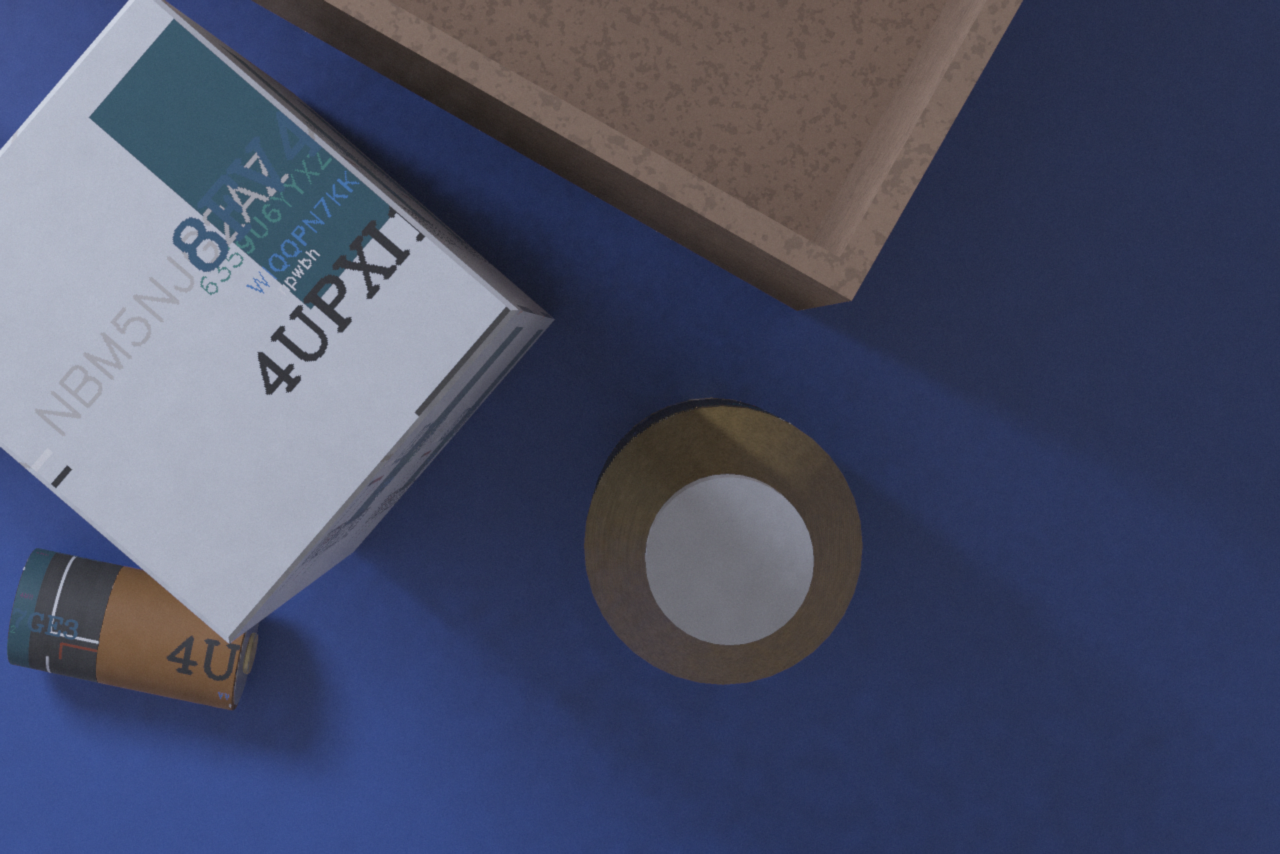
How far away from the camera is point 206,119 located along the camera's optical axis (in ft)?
1.507

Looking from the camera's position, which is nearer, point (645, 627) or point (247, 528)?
point (247, 528)

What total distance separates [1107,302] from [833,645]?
9.8 centimetres

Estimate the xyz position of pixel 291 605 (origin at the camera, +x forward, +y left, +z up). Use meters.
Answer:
(0.665, 0.078, -0.040)

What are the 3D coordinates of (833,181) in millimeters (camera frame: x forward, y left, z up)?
(660, -43, 54)

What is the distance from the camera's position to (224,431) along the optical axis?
18.13 inches

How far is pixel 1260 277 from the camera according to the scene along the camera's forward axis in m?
0.663

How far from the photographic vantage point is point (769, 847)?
0.667 metres

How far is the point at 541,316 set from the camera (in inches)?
22.61

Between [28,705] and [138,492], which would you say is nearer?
[138,492]

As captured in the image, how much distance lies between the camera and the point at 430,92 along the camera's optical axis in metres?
0.611

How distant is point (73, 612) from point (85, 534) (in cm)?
3.0

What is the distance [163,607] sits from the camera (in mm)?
641

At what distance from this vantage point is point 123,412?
1.511 feet

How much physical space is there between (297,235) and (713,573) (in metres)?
0.113

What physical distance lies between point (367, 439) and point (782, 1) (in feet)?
0.760

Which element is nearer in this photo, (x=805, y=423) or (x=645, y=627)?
(x=645, y=627)
